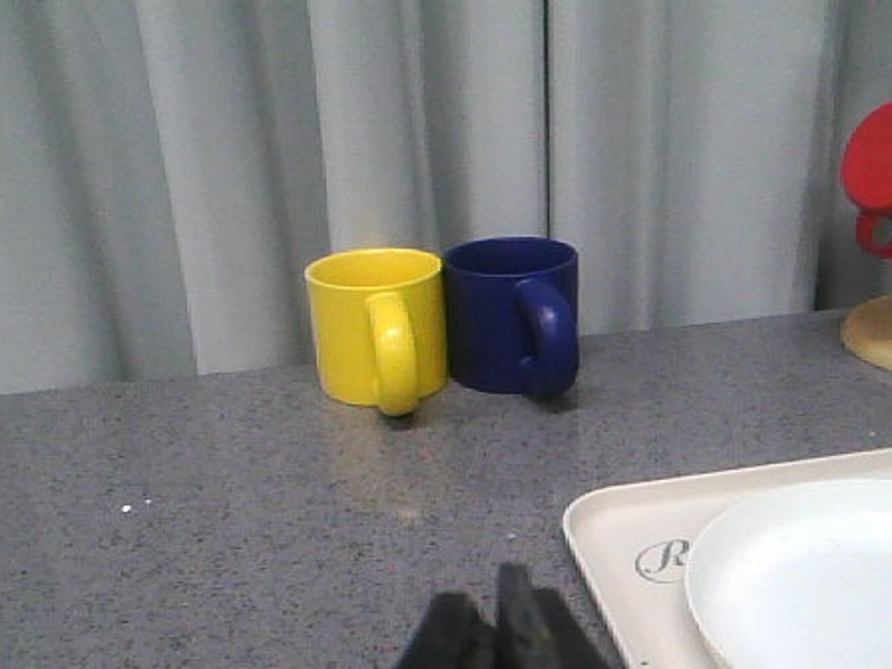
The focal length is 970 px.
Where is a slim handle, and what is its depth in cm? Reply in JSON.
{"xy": [391, 319], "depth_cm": 57.9}
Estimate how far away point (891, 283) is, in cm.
75.6
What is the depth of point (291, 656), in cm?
40.7
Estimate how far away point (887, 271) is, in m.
0.751
